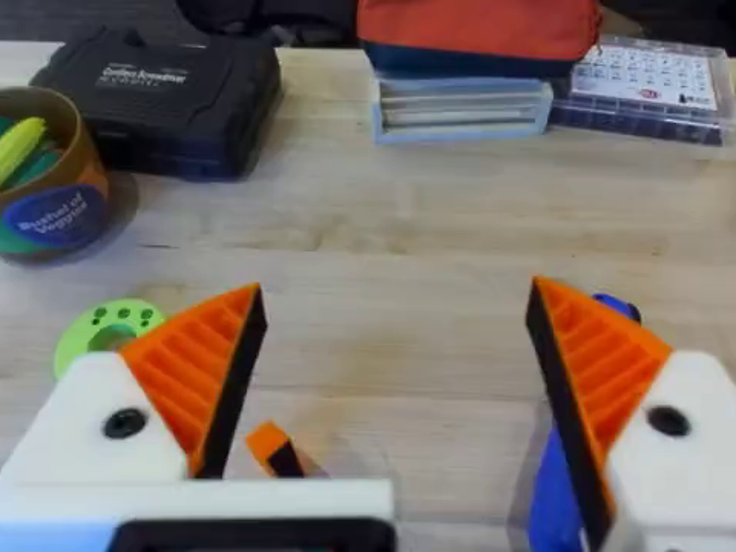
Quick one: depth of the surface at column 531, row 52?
Roughly 53.8 centimetres from the viewpoint.

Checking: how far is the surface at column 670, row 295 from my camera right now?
47.5 centimetres.

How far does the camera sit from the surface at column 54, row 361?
I'd estimate 46.3 centimetres.

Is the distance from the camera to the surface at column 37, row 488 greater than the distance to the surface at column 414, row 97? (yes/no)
No

